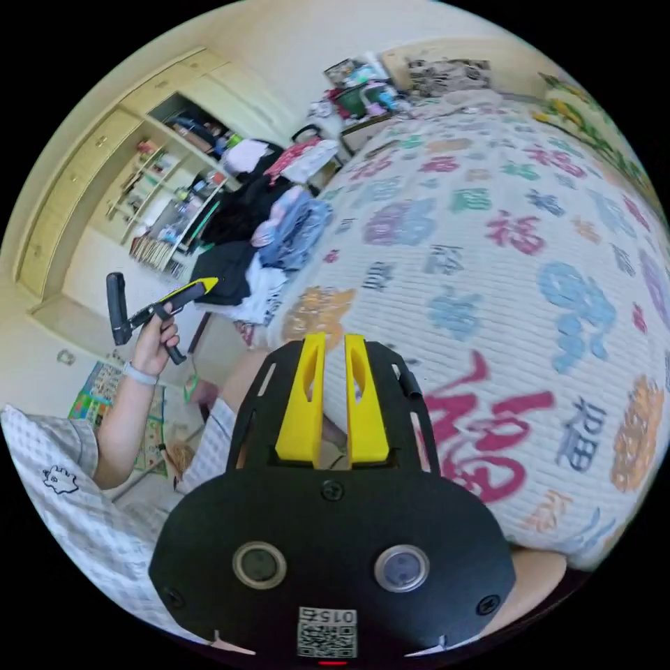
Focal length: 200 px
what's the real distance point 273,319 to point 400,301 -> Roughly 0.334 meters
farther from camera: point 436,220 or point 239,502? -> Point 436,220
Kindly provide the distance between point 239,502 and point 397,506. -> Roughly 0.043 meters
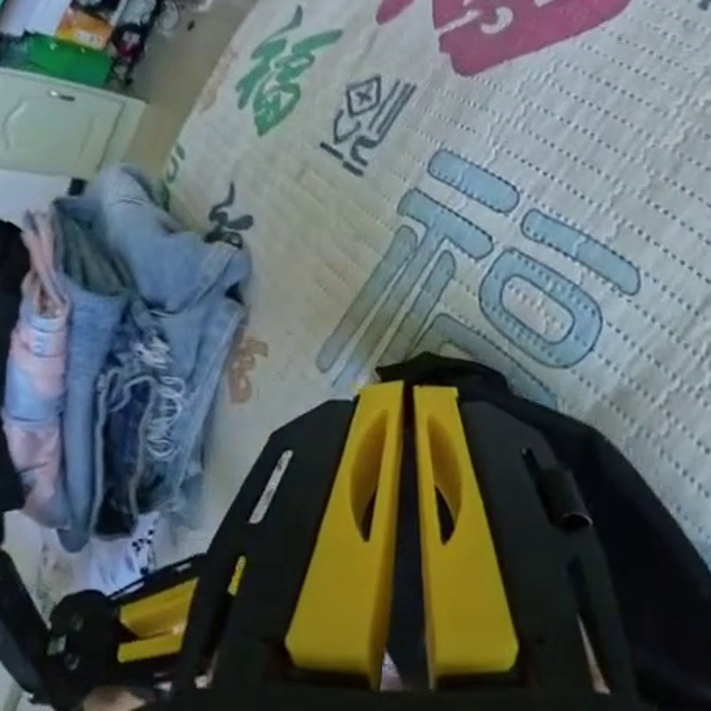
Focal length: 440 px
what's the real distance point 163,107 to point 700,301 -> Roughly 1.806 meters
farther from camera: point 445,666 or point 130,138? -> Point 130,138
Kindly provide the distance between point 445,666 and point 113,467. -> Roughly 0.310 meters
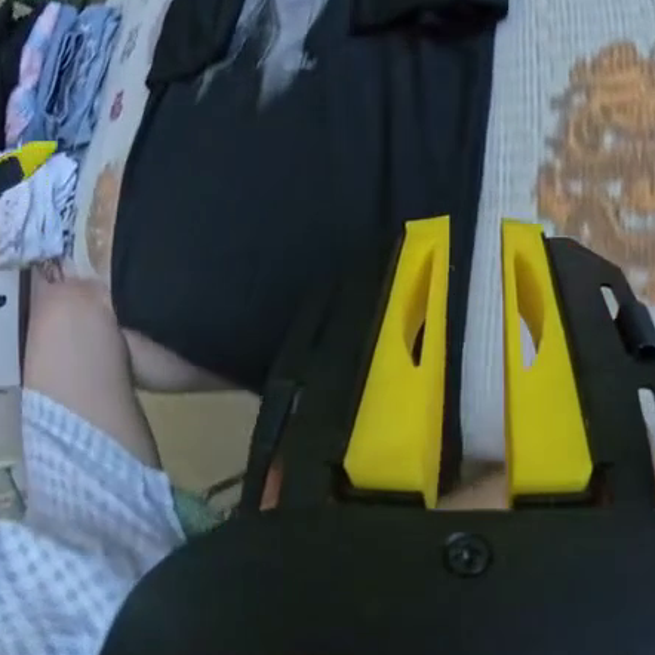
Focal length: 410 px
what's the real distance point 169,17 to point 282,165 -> Roughly 0.329 meters
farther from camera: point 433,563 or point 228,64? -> Point 228,64
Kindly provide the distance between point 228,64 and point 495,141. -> Roughly 0.290 meters
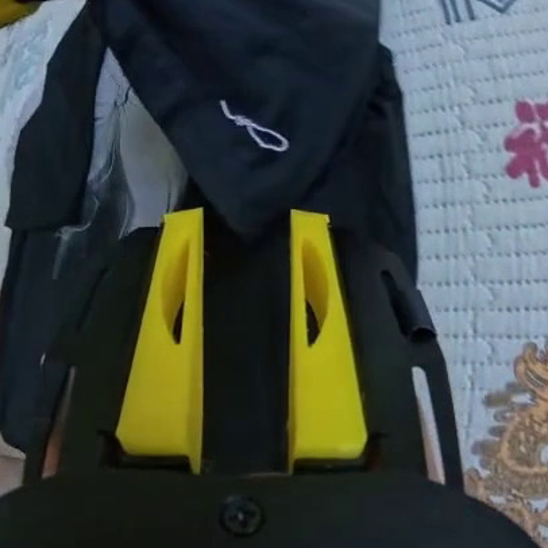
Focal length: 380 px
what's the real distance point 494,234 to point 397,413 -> Roughly 0.127 meters
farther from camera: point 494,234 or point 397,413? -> Point 494,234
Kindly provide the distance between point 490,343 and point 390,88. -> Roughly 0.136 meters
